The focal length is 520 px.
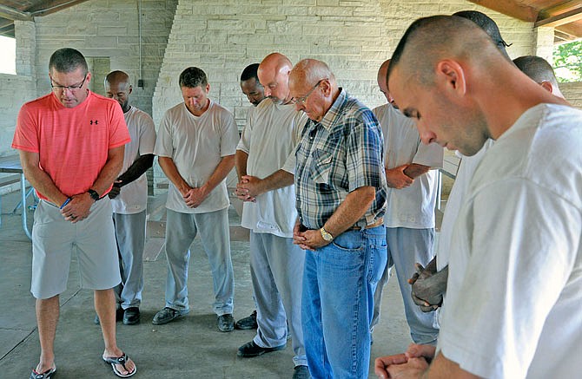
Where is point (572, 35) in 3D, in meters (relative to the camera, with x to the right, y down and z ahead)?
(4.68, -2.56, 8.58)

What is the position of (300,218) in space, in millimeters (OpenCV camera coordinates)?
(44, 126, 2275)

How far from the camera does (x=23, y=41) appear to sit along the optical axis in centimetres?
885

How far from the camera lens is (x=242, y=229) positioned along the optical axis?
461 cm

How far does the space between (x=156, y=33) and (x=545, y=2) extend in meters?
6.20

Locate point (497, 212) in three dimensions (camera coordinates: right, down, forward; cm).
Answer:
(28, 3, 71)

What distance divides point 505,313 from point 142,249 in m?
3.18

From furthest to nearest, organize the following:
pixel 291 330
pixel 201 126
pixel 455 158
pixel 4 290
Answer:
pixel 455 158, pixel 4 290, pixel 201 126, pixel 291 330

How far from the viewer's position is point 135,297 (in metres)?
3.56

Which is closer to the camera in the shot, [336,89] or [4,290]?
[336,89]

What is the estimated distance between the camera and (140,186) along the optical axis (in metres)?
3.55

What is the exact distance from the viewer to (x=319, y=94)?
2141 mm

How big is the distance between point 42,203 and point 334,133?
5.16 ft

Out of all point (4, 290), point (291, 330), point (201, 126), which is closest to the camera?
point (291, 330)

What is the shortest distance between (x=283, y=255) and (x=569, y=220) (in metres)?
2.25

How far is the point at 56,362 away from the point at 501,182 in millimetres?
2930

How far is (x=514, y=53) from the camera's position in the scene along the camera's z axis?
8.20m

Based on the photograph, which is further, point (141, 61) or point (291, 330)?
point (141, 61)

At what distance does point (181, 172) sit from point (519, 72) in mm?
2809

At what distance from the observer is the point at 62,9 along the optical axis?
348 inches

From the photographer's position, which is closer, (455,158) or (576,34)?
(455,158)

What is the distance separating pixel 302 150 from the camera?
224cm

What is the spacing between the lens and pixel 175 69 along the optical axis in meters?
7.64
